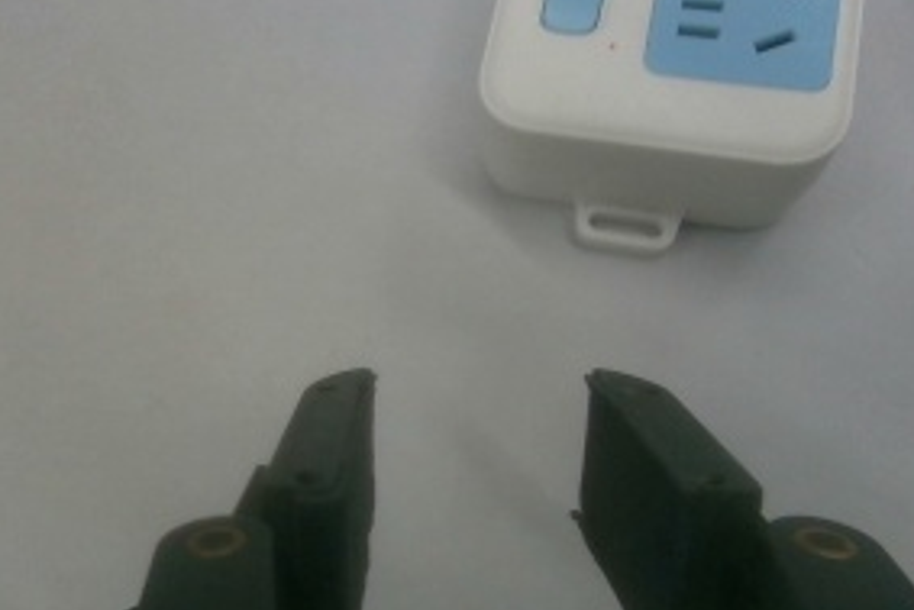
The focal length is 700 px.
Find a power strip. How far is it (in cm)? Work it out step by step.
Position in the image: (670, 95)
Endpoints: (492, 121), (847, 121)
Size in pixels = 847 − 492 = 355 px
Real size ≈ 6.5 cm
Distance from the camera = focal length × real size / size in pixels = 700 × 6.5 / 355 = 12.8 cm
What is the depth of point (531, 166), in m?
0.146
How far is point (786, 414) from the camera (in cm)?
14.3
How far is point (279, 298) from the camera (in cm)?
16.3
